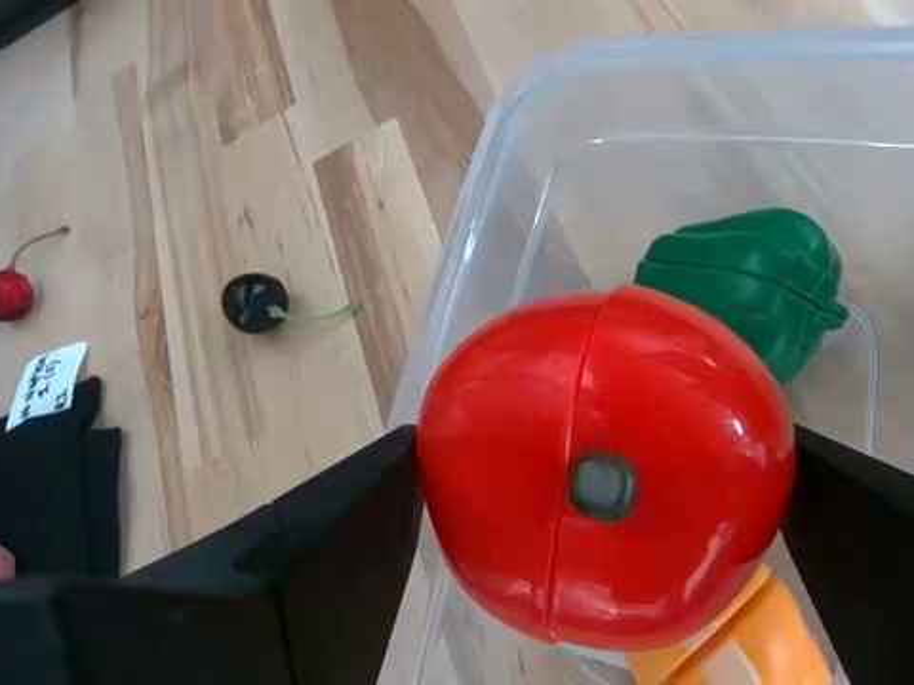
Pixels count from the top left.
If the gripper always grabs whichever remaining object is closest to the camera, would it grab the red toy tomato at (602,484) earlier than the green toy pepper at (743,282)? -> yes
In a depth map where nearer surfaces are rendered brighter, which of the green toy pepper at (743,282) or the red toy tomato at (602,484) would appear darker? -> the green toy pepper
Cropping in from just one edge, from which edge, top or bottom, would the green toy pepper at (743,282) survive longer than the red toy tomato at (602,484)? -> bottom
From the camera's view, is the claim 'the red toy tomato at (602,484) is not left of the green toy pepper at (743,282)' mistaken? -> yes
Suppose a haze effect is added that grows stronger toward the top of the picture; which of the red toy tomato at (602,484) or the green toy pepper at (743,282) looks hazier? -> the green toy pepper
If the green toy pepper at (743,282) were slid sideways to the farther side edge of the photo, which edge would it reach, right or left? -> left
